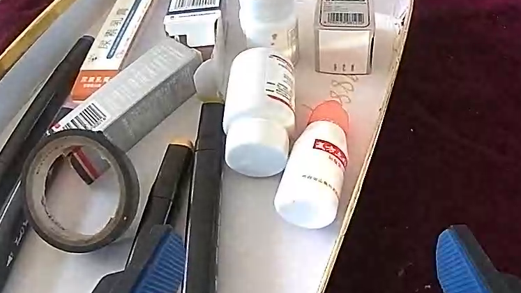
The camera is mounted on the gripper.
Operator: Tell me if the white dropper bottle @ <308, 192> would slide into a 1 cm opening without touching the sides. (Y/N)
Robot: N
Operator: Compute the depth of the white dropper bottle @ <308, 192> in camera coordinates. Report lengths in centimeters. Use a full sentence.
Robot: The estimated depth of the white dropper bottle @ <308, 192> from the camera is 17.6 cm.
